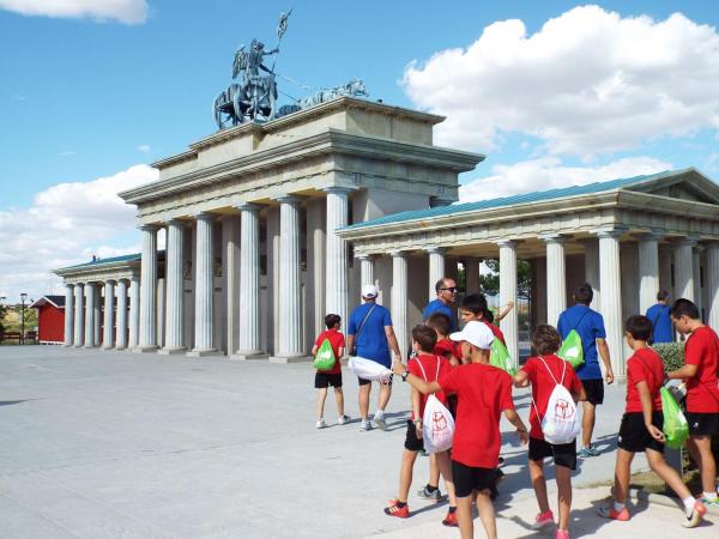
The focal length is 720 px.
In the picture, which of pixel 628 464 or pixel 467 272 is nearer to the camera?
pixel 628 464

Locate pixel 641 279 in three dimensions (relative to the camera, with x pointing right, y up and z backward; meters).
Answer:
(7.77, -0.28, -19.80)

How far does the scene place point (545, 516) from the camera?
603 cm

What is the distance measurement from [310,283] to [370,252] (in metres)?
5.94

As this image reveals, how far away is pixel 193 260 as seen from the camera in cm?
4097

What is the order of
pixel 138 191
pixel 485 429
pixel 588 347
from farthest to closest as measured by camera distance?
pixel 138 191 > pixel 588 347 > pixel 485 429

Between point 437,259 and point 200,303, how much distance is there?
1566 cm

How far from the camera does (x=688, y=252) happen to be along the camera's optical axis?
837 inches

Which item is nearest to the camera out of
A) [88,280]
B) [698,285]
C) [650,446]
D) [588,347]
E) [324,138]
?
[650,446]

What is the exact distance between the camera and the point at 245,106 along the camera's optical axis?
34875mm

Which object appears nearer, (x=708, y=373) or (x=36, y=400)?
(x=708, y=373)

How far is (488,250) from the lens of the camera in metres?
27.1

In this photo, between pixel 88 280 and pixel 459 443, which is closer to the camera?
pixel 459 443

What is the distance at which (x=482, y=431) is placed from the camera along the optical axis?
5.28 m

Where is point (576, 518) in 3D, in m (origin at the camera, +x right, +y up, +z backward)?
(1.94, -2.22, -6.42)

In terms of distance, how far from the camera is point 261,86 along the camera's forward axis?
34688mm

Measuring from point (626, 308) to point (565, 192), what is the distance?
15.3ft

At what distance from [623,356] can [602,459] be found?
10.8 m

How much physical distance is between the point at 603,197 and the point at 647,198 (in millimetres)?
1398

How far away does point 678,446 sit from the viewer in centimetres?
609

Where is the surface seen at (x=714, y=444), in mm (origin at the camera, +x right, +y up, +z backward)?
(3516, -1737, -7117)

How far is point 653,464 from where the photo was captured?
6.27 m

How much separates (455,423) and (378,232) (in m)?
20.5
